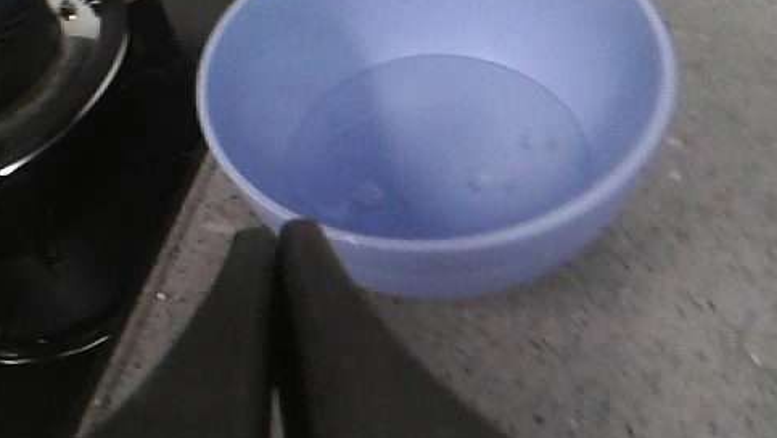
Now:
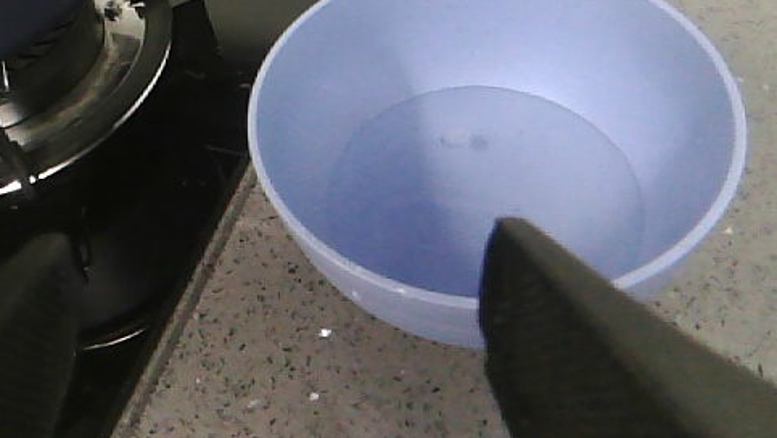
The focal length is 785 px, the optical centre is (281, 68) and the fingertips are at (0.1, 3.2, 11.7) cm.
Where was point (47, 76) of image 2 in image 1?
[3, 75]
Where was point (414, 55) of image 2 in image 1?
[362, 27]
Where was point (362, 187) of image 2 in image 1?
[319, 158]
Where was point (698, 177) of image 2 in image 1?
[632, 117]
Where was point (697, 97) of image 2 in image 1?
[631, 46]
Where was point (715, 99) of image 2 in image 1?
[642, 40]
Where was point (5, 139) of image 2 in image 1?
out of view
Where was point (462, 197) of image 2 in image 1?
[417, 160]
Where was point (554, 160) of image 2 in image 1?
[504, 119]
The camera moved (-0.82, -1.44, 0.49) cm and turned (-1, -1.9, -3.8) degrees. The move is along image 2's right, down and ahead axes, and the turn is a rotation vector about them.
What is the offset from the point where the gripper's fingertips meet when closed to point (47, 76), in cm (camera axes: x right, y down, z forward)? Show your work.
Match in image 1: (3, 75)
Lens distortion: small
With the camera's turn undone = (3, 75) rotated by (1, 1.9, 3.8) degrees = (32, 44)
Shift in y = 44 - 76 = -32 px
Pixels from centre = 44 - 68 = -24 px
Depth = (focal length * move down - pixels from centre * move ahead) / shift = (785 * (-1.44) - (-24) * 0.49) / (-32) = (-1130.4 - (-11.76)) / (-32) = -1118.64 / (-32) = 35.0 cm
Right of the camera = (x - centre x) * depth / focal length = (47 - 281) * 35.0 / 785 = -10.4 cm
Down from the camera = (y - centre y) * depth / focal length = (76 - 68) * 35.0 / 785 = 0.4 cm
Offset = (right, down, depth) - fingertips = (-10.4, 0.4, 35.0) - (0.1, 3.2, 11.7) = (-10.5, -2.8, 23.3) cm
Would closing now pinch that exact spot? no
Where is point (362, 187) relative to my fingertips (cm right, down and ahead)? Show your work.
Match in image 1: (319, 158)
Lens distortion: small
With the camera's turn undone = (319, 158) rotated by (1, 1.9, 3.8) degrees = (339, 148)
Shift in y = 148 - 187 = -39 px
Pixels from centre = 148 - 68 = 80 px
Depth = (focal length * move down - pixels from centre * move ahead) / shift = (785 * (-1.44) - 80 * 0.49) / (-39) = (-1130.4 - 39.2) / (-39) = -1169.6 / (-39) = 30.0 cm
Right of the camera = (x - centre x) * depth / focal length = (362 - 281) * 30.0 / 785 = 3.1 cm
Down from the camera = (y - centre y) * depth / focal length = (187 - 68) * 30.0 / 785 = 4.5 cm
Offset = (right, down, depth) - fingertips = (3.1, 4.5, 30.0) - (0.1, 3.2, 11.7) = (3.0, 1.3, 18.3) cm
Would closing now pinch that exact spot? no
